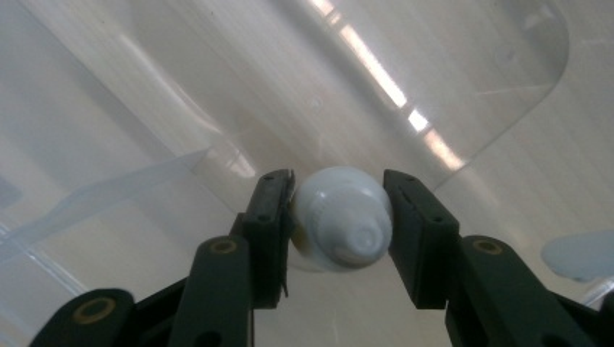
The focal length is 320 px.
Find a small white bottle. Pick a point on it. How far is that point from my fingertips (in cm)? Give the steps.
Where the fingertips would meet: at (331, 191), depth ≈ 11.2 cm
Small white bottle: at (342, 208), depth ≈ 7.8 cm
Ahead = object depth - fingertip depth = 7.8 - 11.2 = -3.4 cm
Right of the fingertips ≈ 0.0 cm
Down from the fingertips ≈ 0.2 cm
Straight-line distance = sqrt(ahead^2 + right^2 + down^2) = sqrt((-3.4)^2 + 0.0^2 + 0.2^2) = 3.4 cm
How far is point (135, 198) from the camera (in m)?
0.162
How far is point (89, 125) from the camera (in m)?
0.153
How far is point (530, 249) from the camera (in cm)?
16.9
